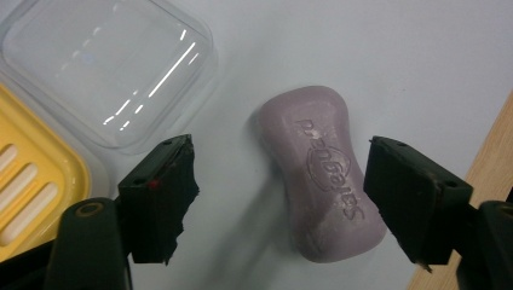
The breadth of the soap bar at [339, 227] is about four centimetres.
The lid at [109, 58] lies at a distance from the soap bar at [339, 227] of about eighteen centimetres.
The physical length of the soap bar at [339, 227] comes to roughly nine centimetres.
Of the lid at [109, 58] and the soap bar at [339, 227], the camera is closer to the soap bar.
